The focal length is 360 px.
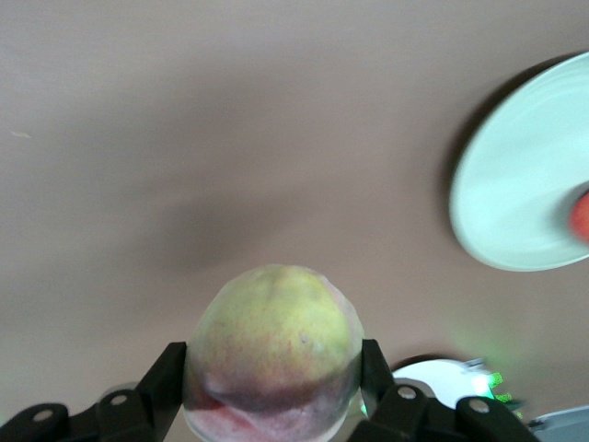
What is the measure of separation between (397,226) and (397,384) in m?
0.282

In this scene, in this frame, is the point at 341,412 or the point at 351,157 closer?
the point at 341,412

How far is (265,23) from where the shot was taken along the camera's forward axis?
275mm

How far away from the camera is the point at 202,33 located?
0.905 ft

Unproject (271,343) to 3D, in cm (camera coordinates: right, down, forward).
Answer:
(-0.9, 4.4, 12.8)

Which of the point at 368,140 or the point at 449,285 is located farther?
the point at 449,285

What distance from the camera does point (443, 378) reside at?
0.483 meters

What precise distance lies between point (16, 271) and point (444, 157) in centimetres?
46.6

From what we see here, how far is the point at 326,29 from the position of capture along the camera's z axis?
10.98 inches

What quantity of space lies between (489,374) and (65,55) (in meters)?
0.639

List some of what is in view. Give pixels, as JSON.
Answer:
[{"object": "red apple", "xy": [581, 215]}]

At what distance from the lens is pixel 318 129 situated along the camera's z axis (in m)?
0.321

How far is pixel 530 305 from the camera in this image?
460 millimetres

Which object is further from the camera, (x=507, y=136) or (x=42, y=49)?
(x=507, y=136)

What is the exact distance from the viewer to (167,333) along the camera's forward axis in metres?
0.449

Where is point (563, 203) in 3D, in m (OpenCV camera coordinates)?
(0.280, -0.019, 0.370)

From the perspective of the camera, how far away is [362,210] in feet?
1.211

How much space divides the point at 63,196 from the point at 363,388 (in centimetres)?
33.4
